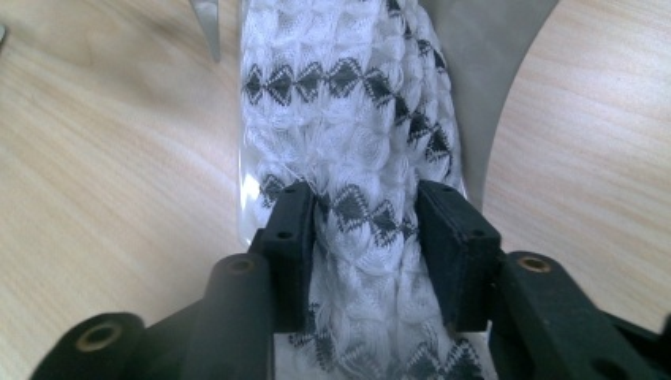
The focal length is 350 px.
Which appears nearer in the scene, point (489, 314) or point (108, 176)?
point (489, 314)

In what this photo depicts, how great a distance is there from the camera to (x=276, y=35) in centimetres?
10.2

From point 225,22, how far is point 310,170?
11.5cm

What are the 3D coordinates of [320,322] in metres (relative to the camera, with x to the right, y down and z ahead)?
(-0.004, 0.033, 0.085)

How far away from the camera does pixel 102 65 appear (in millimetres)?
157

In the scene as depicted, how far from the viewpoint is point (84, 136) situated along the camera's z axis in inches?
5.53

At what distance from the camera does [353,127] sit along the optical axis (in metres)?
0.091

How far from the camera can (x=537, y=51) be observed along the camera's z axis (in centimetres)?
15.6

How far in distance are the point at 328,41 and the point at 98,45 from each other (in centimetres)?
13.2

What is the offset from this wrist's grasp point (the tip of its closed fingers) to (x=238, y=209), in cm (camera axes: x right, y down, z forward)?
(-4.4, 0.1, 1.3)

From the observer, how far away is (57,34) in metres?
0.166

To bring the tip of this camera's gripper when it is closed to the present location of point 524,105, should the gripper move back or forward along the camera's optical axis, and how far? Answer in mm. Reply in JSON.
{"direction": "forward", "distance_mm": 32}

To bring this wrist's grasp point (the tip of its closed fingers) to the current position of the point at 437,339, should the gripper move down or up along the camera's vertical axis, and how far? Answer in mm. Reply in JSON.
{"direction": "down", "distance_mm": 28}

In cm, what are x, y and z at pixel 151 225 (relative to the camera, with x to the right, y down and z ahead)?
(-6.6, 1.3, 12.4)

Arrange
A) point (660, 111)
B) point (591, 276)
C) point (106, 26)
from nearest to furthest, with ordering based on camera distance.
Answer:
point (591, 276) → point (660, 111) → point (106, 26)

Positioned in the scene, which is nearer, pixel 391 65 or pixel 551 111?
pixel 391 65

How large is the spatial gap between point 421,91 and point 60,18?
187 mm

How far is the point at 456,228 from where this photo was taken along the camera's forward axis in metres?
0.074

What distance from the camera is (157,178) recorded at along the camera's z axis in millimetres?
132

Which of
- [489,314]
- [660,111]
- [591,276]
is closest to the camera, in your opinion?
[489,314]

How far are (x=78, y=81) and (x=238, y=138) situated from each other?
0.082 metres

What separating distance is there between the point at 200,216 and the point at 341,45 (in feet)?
0.253

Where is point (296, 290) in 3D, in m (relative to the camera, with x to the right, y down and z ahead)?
(-0.008, 0.022, 0.074)

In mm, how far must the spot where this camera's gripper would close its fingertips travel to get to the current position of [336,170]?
26

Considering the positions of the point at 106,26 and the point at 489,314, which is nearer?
the point at 489,314

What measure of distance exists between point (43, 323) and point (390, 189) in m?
0.119

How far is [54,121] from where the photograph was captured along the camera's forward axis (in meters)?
0.144
